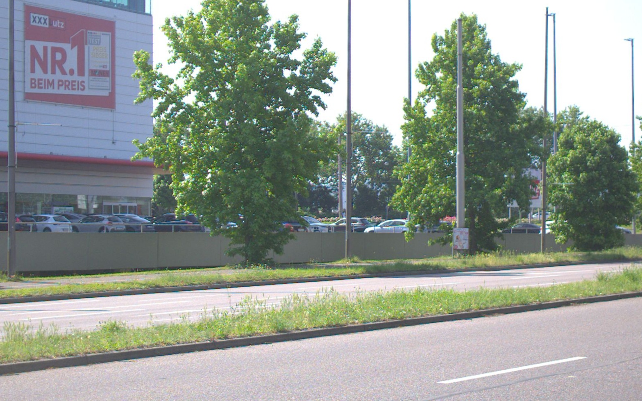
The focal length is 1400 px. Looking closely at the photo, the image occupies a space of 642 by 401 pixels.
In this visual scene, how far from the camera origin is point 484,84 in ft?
198

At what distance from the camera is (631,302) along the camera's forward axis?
947 inches

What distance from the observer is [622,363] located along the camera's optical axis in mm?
14995

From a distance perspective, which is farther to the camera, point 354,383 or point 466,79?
point 466,79

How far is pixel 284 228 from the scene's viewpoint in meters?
47.3

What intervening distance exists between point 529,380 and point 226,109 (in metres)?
33.9

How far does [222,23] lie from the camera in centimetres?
4663

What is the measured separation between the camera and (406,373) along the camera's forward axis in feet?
45.5

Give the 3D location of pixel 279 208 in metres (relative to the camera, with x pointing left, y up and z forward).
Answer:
(1.37, -0.25, 46.65)

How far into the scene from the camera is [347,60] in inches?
1881

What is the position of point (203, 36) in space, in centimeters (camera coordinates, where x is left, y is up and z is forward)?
(387, 536, 4621)

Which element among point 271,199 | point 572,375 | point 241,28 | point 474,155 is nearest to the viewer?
point 572,375

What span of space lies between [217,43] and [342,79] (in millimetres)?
4476

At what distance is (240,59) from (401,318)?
30.1m

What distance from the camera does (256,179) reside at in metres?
45.7

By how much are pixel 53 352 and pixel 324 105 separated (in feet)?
113

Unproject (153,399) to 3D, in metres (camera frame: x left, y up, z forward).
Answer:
(1.40, -1.66, 11.71)

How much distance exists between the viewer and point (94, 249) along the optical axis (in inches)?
1891

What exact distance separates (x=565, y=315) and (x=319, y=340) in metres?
5.83

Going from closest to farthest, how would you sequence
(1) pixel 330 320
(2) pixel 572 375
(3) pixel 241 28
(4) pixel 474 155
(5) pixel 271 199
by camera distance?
(2) pixel 572 375
(1) pixel 330 320
(5) pixel 271 199
(3) pixel 241 28
(4) pixel 474 155

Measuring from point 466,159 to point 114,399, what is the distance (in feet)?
161

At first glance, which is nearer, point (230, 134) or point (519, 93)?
point (230, 134)
